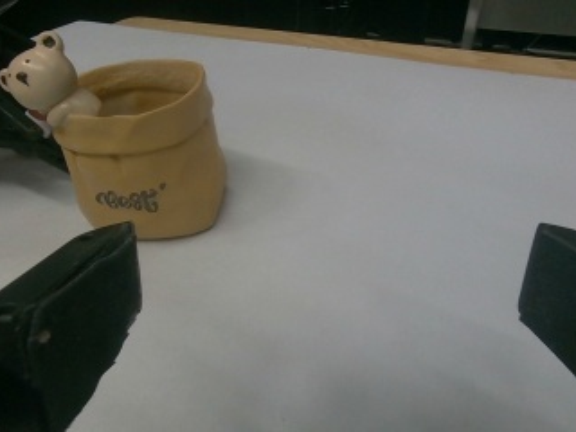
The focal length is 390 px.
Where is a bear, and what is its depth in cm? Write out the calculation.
Pixel: (38, 76)
Opposite edges: (29, 110), (74, 68)
Size in pixels = √((74 − 29)² + (110 − 68)²) = 62 px
Physical size ≈ 2.6 cm
Depth = focal length × physical size ÷ size in pixels = 390 × 2.6 ÷ 62 = 16.4 cm
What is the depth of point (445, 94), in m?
0.317
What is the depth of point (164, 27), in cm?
57.3
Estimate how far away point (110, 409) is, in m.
0.151
